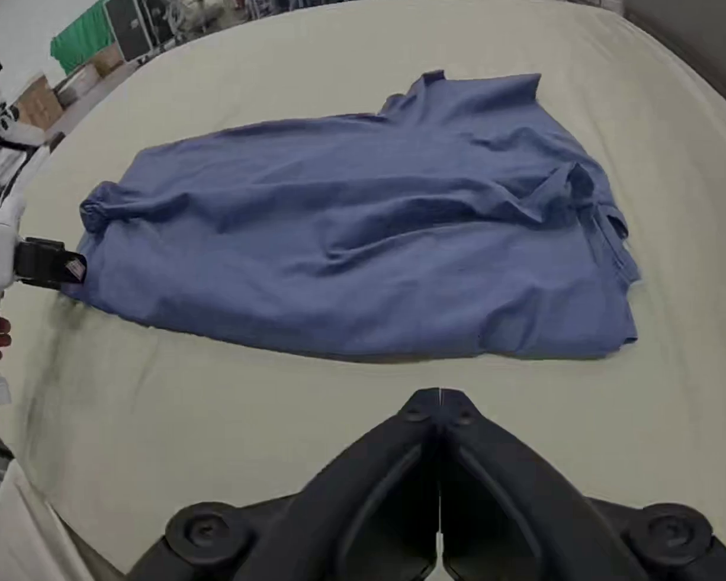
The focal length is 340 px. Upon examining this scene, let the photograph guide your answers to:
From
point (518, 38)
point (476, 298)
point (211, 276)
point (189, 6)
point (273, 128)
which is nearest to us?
point (476, 298)

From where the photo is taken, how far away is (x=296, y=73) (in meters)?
0.53

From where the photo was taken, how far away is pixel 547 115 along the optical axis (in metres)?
0.33

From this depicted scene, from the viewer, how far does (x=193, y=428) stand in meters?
0.23

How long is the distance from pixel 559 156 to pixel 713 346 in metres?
0.24

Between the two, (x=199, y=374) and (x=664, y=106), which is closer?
(x=199, y=374)

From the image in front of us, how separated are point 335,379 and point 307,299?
0.217 feet

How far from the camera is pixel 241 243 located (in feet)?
1.02

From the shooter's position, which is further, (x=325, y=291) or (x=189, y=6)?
(x=189, y=6)

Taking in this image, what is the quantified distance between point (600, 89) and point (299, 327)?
1.711 feet

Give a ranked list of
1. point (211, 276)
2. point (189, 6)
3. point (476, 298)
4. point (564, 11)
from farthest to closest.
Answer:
point (189, 6)
point (564, 11)
point (211, 276)
point (476, 298)

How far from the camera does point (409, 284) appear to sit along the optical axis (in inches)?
9.52

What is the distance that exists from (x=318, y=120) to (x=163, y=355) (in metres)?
0.33

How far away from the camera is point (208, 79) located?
0.66m

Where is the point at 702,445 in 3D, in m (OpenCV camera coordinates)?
(0.220, 0.120, 0.132)

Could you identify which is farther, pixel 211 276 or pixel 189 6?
pixel 189 6

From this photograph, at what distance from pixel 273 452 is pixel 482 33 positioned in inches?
30.39

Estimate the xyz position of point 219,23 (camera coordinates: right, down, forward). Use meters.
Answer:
(-1.922, -3.006, 2.972)

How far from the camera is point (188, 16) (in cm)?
257.9

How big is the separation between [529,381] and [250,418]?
0.19 m

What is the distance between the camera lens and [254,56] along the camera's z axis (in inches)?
26.74

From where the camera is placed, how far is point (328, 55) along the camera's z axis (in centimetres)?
56.5

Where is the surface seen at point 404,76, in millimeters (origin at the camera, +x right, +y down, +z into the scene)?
(50, -326, 446)
